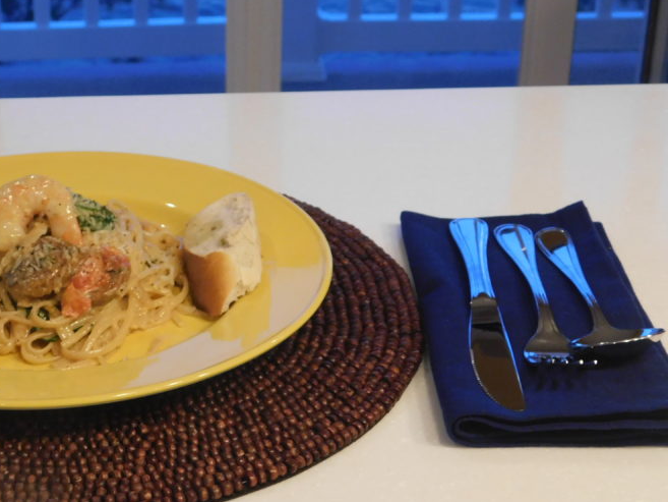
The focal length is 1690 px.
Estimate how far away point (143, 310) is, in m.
0.969
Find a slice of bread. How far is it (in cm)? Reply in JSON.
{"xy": [223, 253], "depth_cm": 92.1}
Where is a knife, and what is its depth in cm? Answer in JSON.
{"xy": [486, 319], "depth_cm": 91.3}
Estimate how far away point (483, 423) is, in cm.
84.4
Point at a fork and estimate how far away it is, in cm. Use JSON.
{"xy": [546, 323], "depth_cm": 90.5}
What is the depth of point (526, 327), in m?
0.913
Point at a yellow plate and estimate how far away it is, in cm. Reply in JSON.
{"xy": [143, 352], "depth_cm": 92.0}
